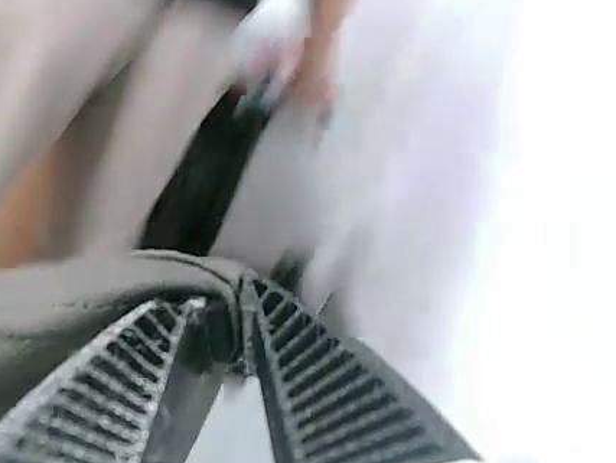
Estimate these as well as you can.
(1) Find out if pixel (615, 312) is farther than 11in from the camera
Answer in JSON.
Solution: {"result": true}
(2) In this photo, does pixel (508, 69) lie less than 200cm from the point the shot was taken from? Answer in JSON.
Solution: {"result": true}
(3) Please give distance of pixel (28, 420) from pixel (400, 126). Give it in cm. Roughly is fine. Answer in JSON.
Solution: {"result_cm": 114}
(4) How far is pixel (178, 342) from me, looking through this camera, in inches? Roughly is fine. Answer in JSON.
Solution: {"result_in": 4}
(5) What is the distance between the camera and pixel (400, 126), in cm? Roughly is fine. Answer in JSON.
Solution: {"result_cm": 119}
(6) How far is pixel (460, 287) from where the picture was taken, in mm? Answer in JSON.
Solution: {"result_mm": 922}
